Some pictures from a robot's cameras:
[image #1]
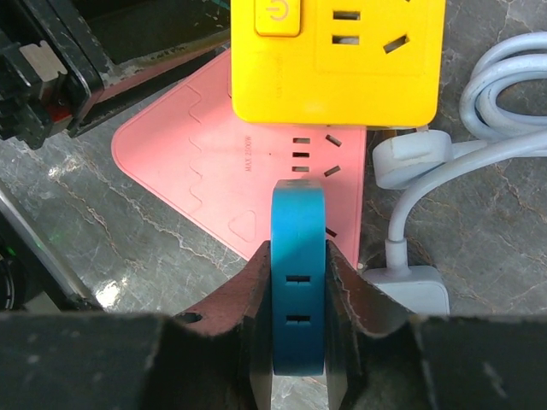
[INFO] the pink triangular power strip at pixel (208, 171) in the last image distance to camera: 0.171 metres
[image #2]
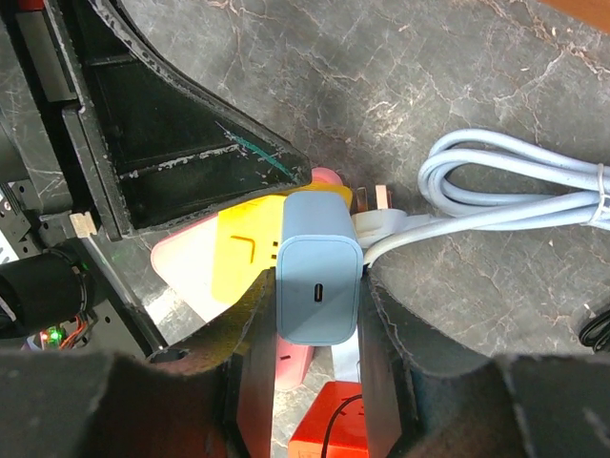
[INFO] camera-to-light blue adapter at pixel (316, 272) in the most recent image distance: 0.130 metres
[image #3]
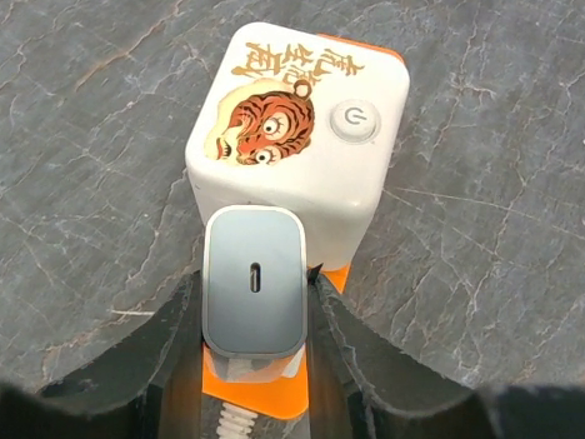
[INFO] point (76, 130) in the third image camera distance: 0.258 metres
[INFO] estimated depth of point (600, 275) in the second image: 0.220 metres
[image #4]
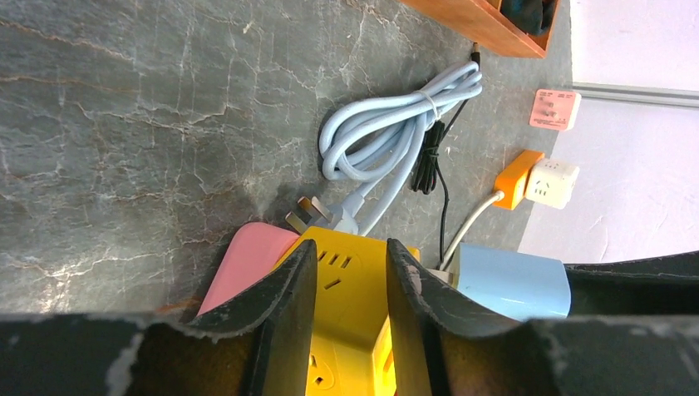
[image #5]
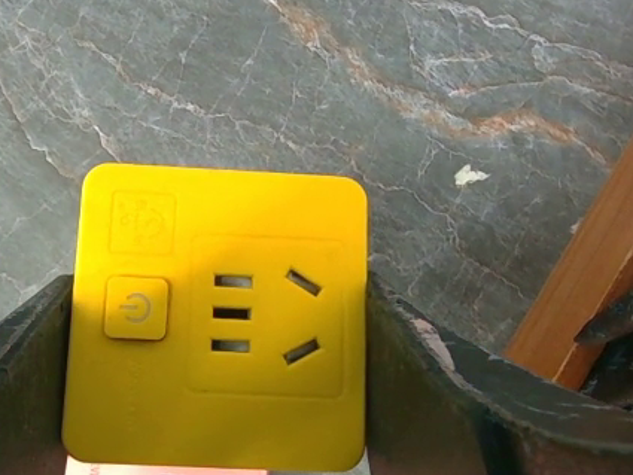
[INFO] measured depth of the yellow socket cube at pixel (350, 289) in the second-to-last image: 0.138 metres
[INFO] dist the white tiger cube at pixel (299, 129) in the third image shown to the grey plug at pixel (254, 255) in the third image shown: 0.038 metres
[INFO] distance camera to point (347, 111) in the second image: 0.258 metres
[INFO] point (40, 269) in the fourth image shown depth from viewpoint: 0.125 metres
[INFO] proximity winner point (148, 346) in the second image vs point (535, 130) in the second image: Point (535, 130) in the second image
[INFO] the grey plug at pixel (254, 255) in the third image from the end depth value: 0.142 metres
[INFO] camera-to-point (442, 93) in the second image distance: 0.235 metres
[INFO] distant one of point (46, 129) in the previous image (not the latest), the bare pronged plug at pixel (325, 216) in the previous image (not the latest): The bare pronged plug at pixel (325, 216) in the previous image (not the latest)
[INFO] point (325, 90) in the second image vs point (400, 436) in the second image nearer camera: Point (400, 436) in the second image
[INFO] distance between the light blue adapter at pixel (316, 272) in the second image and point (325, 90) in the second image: 0.166 metres
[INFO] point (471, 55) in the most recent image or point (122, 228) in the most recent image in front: Point (122, 228) in the most recent image
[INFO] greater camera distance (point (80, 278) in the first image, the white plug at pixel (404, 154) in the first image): Point (80, 278) in the first image
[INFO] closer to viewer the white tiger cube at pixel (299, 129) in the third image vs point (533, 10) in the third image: The white tiger cube at pixel (299, 129) in the third image
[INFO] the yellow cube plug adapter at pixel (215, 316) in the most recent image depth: 0.124 metres
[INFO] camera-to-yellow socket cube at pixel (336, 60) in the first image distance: 0.100 metres
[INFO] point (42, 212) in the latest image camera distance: 0.230 metres
